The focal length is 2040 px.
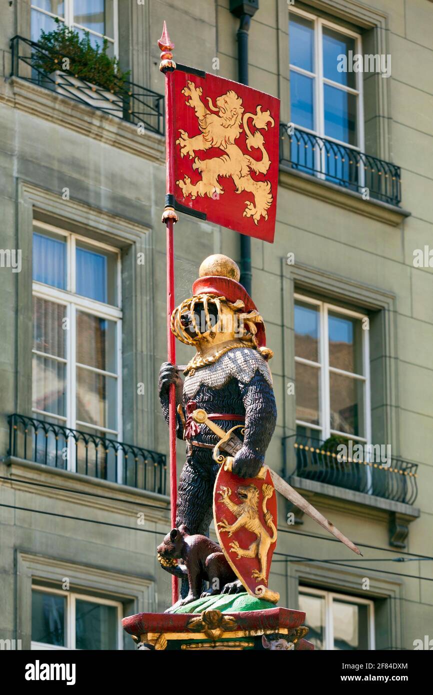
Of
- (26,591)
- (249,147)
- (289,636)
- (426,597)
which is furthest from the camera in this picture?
(426,597)

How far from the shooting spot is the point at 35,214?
20391 mm

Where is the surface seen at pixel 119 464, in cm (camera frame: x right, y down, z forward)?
(-96, 116, 2025)

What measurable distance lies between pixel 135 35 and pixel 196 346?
10.5 metres

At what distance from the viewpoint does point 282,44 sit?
23562mm

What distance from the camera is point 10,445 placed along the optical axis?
1920cm

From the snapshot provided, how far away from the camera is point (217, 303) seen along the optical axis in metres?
11.8

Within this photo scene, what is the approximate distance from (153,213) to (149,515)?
3.26 meters

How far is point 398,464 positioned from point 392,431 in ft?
1.32

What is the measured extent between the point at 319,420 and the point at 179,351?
8.95 ft

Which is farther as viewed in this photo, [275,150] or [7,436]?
[7,436]

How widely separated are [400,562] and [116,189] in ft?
17.3

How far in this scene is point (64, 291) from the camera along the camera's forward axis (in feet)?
67.8

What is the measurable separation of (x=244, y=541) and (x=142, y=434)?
9.27m

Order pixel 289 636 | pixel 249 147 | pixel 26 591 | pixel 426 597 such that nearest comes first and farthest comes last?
pixel 289 636 → pixel 249 147 → pixel 26 591 → pixel 426 597

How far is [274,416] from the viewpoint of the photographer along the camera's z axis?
37.5 ft

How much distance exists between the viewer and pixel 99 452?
20.2 metres

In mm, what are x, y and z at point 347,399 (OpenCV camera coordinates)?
(1493, 597, 23344)

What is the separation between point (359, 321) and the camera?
77.9ft

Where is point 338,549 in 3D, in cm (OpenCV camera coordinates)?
(131, 218, 2198)

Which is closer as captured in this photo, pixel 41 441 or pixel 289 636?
pixel 289 636

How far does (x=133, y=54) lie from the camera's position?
21.8 meters

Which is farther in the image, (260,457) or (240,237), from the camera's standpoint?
(240,237)
